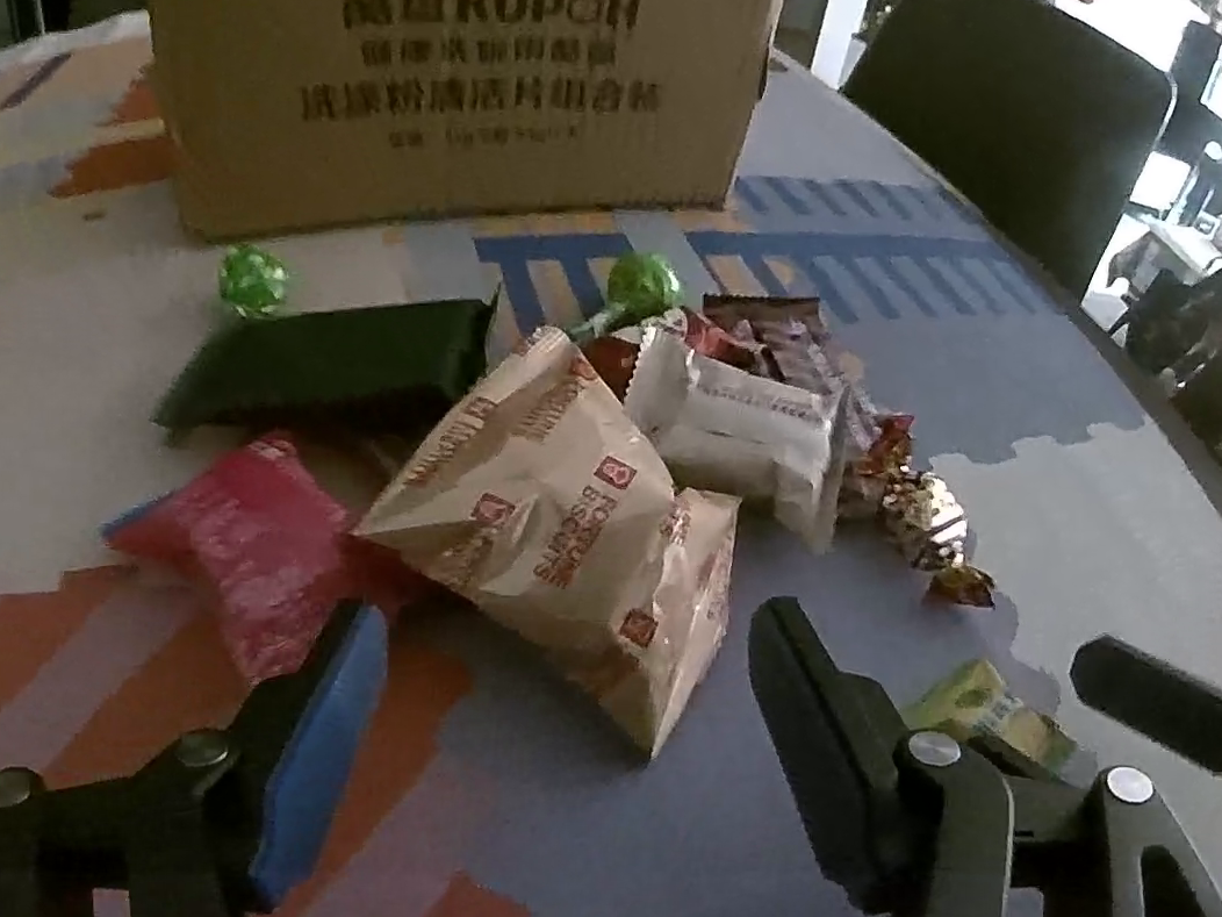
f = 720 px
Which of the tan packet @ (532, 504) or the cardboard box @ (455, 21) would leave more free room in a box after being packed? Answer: the tan packet
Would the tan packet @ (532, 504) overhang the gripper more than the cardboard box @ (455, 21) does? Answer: no
